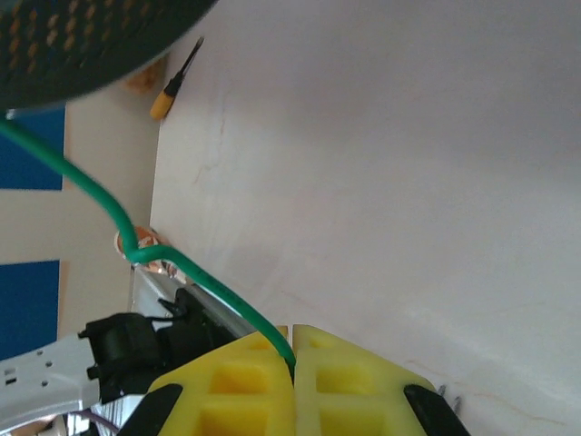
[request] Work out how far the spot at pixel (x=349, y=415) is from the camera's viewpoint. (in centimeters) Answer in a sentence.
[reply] From the lens, the spot at pixel (x=349, y=415) is about 6.0 centimeters away.
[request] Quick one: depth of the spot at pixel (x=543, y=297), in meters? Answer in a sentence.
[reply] Relative to the camera, the spot at pixel (x=543, y=297) sits at a depth of 0.200 meters.
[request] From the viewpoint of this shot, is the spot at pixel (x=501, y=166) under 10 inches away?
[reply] yes
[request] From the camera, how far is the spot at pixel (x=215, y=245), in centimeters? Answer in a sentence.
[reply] Measured from the camera, the spot at pixel (x=215, y=245) is 46.8 centimeters away.
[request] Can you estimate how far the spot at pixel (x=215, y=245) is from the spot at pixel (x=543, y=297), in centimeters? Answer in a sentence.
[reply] A straight line from the spot at pixel (x=543, y=297) to the spot at pixel (x=215, y=245) would be 36.0 centimeters long.
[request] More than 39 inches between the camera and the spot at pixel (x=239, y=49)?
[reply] no
